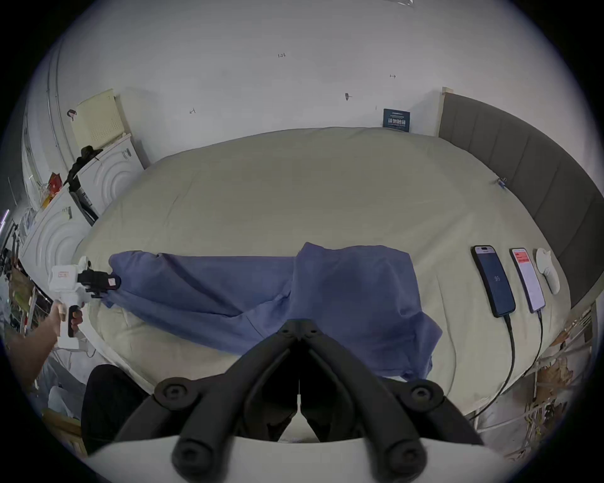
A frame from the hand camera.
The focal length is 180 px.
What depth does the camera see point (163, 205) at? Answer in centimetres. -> 46.4
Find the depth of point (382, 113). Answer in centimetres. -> 80.2
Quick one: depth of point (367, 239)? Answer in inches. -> 11.3
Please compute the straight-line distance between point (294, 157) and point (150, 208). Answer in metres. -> 0.540
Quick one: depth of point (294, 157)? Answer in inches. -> 22.0
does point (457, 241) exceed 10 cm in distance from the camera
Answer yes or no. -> yes
